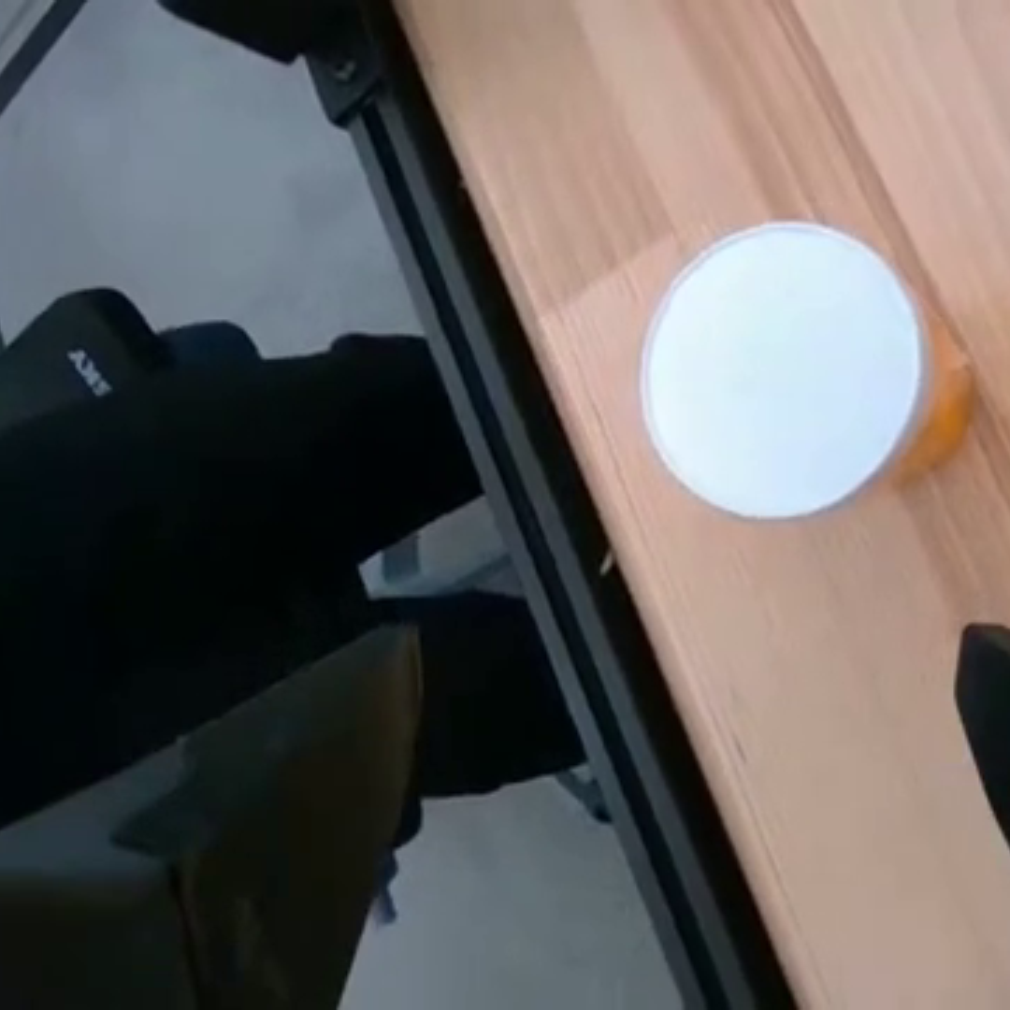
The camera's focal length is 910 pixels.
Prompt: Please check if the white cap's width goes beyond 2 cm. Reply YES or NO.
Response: YES

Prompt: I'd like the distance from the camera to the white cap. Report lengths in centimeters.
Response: 13.8

